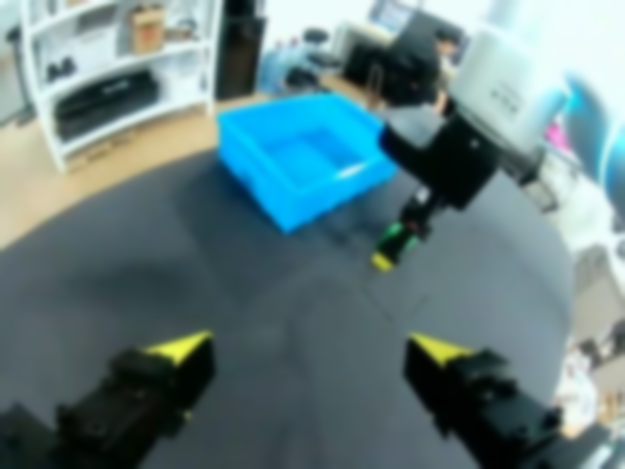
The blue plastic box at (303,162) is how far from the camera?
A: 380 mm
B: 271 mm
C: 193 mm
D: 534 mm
A
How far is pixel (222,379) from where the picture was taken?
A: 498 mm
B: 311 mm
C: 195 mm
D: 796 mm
C
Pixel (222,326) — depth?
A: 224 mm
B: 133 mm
A
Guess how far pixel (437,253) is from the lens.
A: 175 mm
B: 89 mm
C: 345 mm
C
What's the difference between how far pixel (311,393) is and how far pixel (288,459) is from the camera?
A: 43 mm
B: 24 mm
A
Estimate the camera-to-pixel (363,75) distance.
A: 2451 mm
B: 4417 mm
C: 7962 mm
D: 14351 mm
A
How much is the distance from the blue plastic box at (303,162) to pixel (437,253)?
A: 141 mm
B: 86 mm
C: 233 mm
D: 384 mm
C
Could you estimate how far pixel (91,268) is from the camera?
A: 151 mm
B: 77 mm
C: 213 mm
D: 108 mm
C
